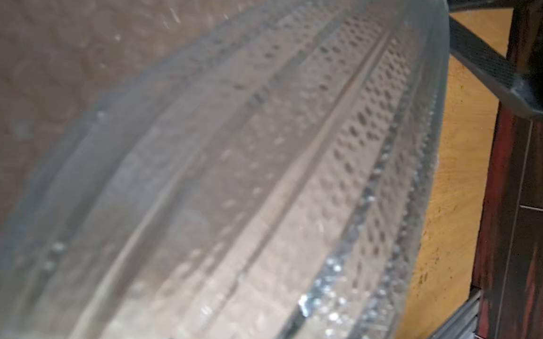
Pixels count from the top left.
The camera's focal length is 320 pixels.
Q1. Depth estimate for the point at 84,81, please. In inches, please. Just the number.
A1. 4.7

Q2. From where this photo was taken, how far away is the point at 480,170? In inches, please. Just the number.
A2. 17.7

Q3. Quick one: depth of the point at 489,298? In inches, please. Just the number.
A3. 20.3

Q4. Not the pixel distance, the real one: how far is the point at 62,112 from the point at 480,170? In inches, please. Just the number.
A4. 19.8

